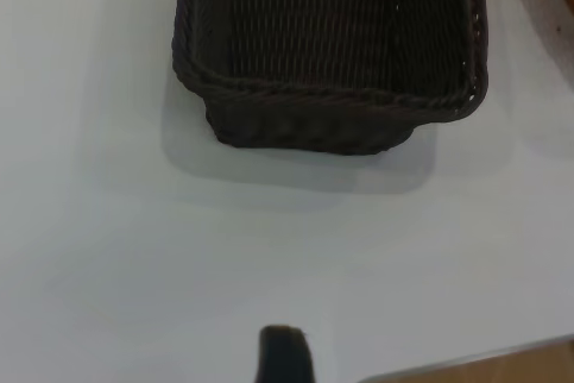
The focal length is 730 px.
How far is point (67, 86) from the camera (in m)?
0.571
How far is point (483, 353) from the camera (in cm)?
47.5
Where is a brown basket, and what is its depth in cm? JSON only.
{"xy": [332, 32], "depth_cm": 59.0}
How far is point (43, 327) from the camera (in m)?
0.481
